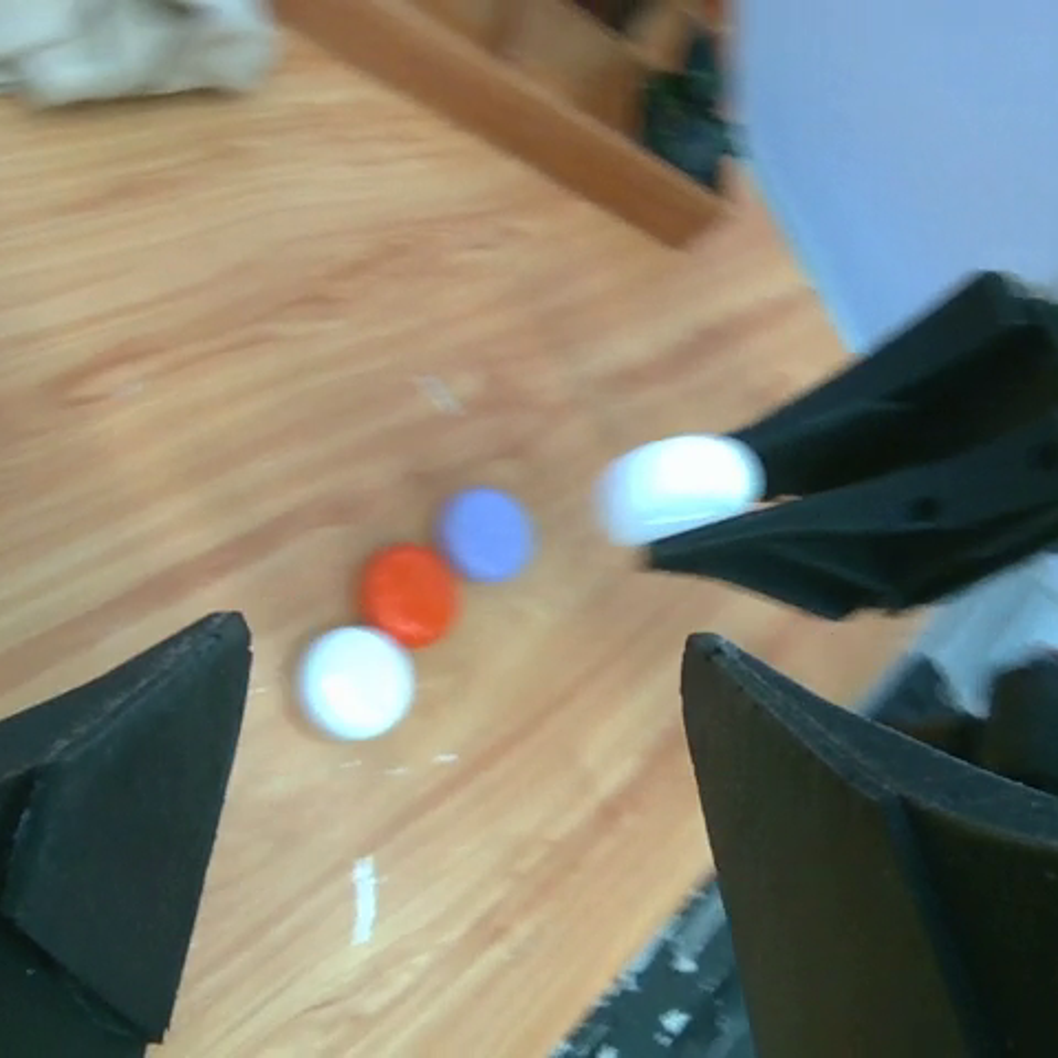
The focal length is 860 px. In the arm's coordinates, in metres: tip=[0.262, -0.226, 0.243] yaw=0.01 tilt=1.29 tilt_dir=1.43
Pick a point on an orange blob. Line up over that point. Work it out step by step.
Orange blob: pixel (408, 583)
Where the gripper would land: (188, 768)
Gap right in the image ≈ 0.083 m
Gap up in the image ≈ 0.087 m
Image right, in the arm's axes = (cos(yaw), sin(yaw)) = (cos(0.01), sin(0.01)) = (1.000, 0.010)
Image up, in the arm's axes = (-sin(yaw), cos(yaw)) = (-0.010, 1.000)
Move = gap right × image right + gap up × image up = 0.083 × (1.000, 0.010) + 0.087 × (-0.010, 1.000) = (0.082, 0.088) m
Target = tip + move = (0.262, -0.226) + (0.082, 0.088) = (0.344, -0.138) m
Distance to move = √(0.082² + 0.088²) = 0.120 m
Already lined up (within 0.02 m)? 0.120 ≥ 0.02, so no
